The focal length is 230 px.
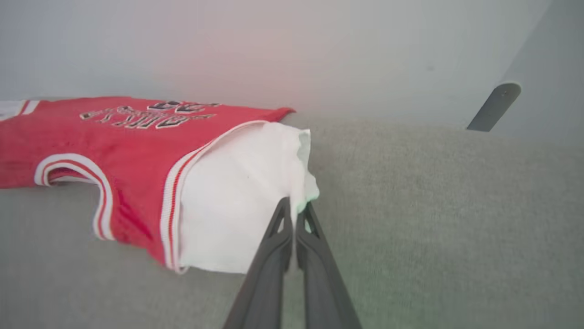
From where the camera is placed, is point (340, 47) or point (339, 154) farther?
point (340, 47)

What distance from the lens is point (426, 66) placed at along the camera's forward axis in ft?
1.099

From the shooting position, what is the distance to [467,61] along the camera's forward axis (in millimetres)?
314

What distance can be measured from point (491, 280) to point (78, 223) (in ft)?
1.211

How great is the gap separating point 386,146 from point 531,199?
0.136 meters

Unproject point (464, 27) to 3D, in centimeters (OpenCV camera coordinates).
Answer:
(22.2, -17.4, 27.9)

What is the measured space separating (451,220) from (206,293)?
20.8 cm

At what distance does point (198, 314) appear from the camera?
0.166 m

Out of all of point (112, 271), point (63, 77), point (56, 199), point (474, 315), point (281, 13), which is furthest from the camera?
point (63, 77)

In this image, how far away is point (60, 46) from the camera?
428 mm

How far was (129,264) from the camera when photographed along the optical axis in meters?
0.191

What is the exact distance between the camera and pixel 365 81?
0.378 metres

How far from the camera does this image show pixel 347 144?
248 mm

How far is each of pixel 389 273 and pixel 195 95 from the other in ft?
1.563

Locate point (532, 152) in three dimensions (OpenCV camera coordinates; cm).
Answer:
(25.5, -1.2, 22.7)

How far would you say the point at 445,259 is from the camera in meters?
0.173

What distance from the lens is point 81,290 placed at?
0.600ft

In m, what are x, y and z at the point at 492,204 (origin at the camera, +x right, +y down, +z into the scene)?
(0.179, 0.036, 0.195)

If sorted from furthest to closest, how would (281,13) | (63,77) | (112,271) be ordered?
(63,77) → (281,13) → (112,271)

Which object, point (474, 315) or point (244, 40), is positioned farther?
point (244, 40)

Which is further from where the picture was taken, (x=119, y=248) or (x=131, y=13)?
(x=131, y=13)

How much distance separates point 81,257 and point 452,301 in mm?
310

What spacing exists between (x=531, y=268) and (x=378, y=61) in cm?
30.1
